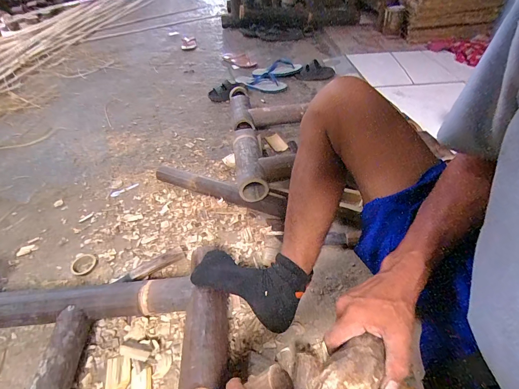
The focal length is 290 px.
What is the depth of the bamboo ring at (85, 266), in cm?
70.5
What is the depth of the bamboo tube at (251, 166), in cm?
84.7
